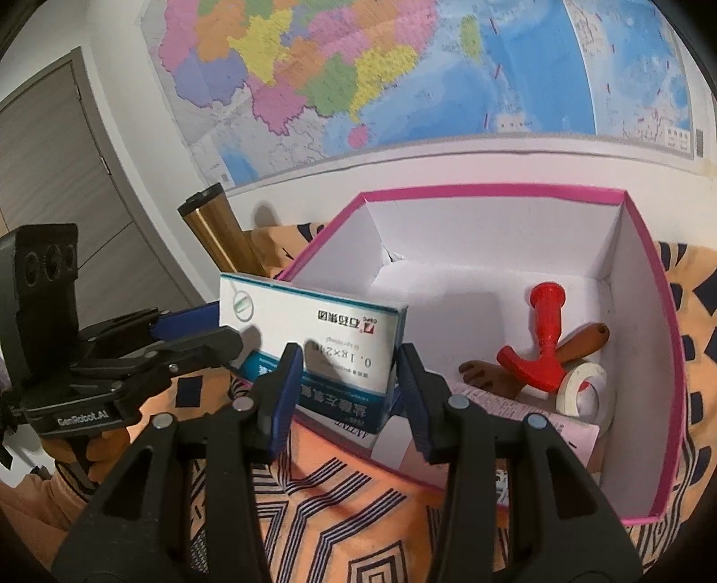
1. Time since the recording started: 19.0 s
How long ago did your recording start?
19.0 seconds ago
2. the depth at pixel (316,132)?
339 mm.
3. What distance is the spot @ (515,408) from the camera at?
138 mm.
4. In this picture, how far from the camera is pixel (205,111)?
430 mm.
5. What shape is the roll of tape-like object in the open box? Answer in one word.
Ring
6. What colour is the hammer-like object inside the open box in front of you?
It is red.
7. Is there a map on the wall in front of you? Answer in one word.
Yes
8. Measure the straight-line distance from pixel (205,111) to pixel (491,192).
540 mm.
